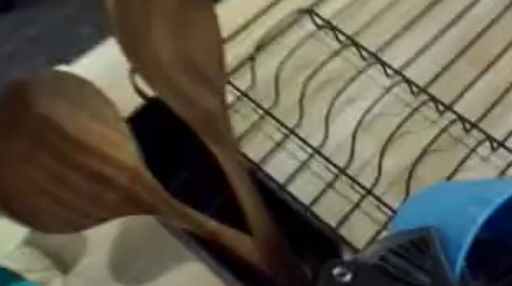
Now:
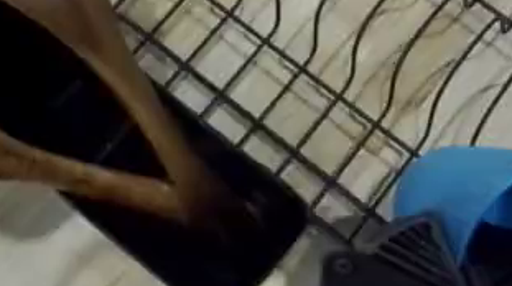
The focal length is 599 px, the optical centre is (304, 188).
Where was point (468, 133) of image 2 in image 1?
hidden
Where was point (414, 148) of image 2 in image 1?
hidden
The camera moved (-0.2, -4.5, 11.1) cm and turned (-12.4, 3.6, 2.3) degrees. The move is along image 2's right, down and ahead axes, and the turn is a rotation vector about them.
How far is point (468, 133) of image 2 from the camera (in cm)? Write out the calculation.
In image 1: hidden, so can't triangulate
Depth ≈ 36.4 cm
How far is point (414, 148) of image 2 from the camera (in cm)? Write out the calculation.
In image 1: hidden, so can't triangulate
Depth ≈ 35.4 cm
